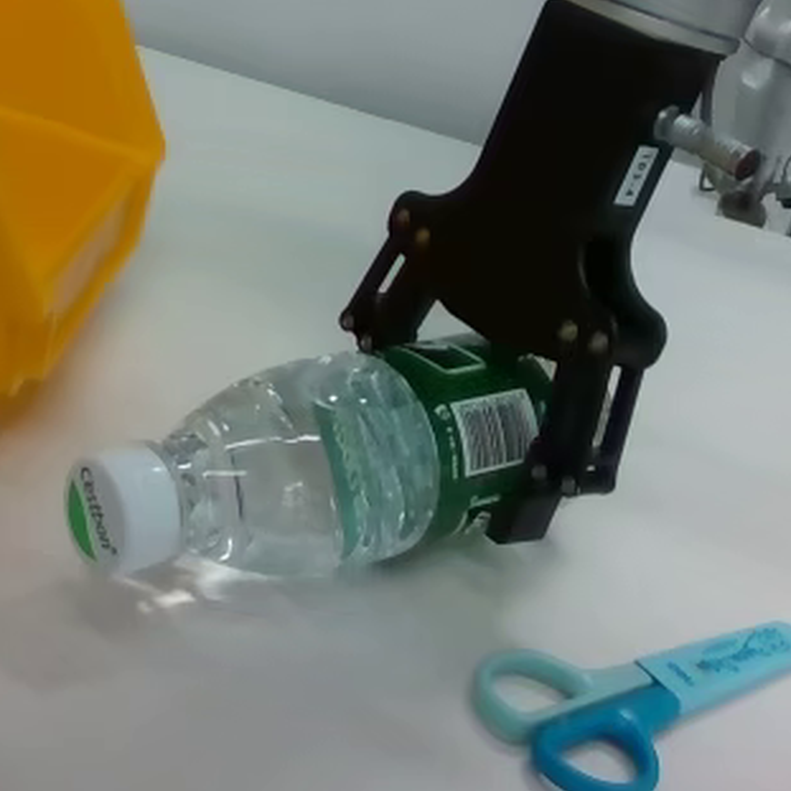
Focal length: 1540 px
Input: What distance separates the white cap @ (120, 489) from the scissors @ (624, 705)? Use millimeters.
Output: Around 147 mm
Input: Need depth of the scissors from the camera. Use millimeters.
Output: Around 409 mm
Input: I'm wondering whether the white cap is less wide than 47 mm. True or false?
Output: True
